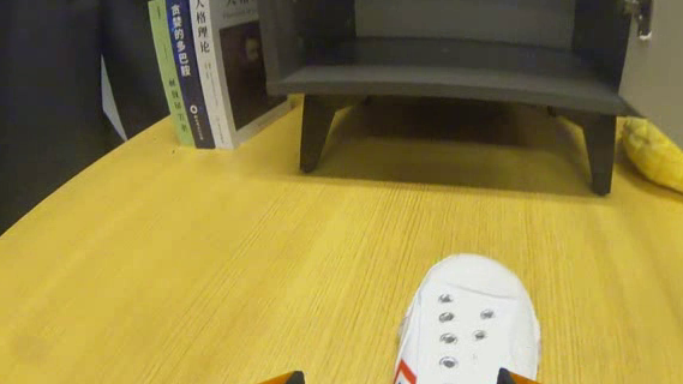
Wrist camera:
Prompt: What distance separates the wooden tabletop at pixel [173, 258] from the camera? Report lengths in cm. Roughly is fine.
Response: 32 centimetres

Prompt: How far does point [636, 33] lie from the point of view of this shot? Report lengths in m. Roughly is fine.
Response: 0.24 metres

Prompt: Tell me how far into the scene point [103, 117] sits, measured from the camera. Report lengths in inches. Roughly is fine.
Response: 32 inches

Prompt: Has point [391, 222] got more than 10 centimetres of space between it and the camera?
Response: Yes

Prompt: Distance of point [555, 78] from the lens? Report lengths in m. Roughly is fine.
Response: 0.32 metres

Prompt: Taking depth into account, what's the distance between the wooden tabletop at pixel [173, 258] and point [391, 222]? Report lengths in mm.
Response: 195 millimetres

